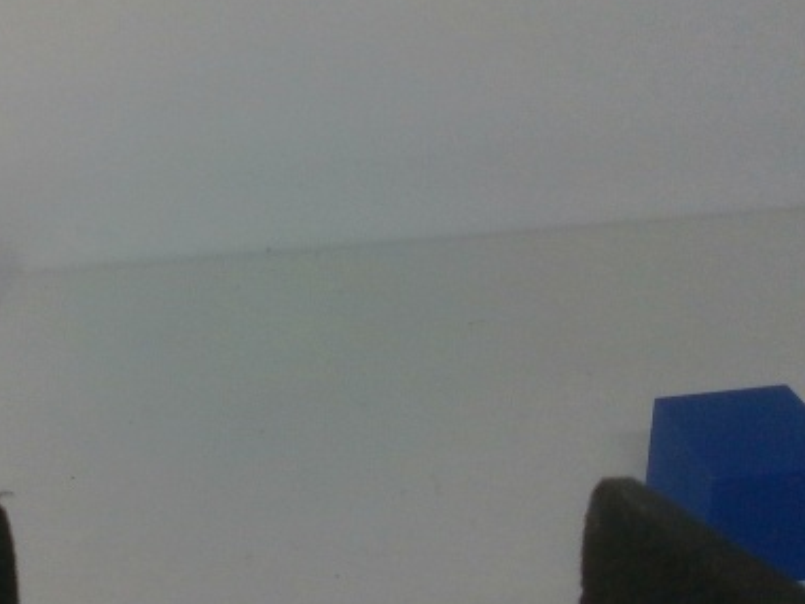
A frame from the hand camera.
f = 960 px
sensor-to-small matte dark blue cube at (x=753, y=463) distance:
12.6 inches
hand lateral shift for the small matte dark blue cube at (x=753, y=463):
6.2 inches right
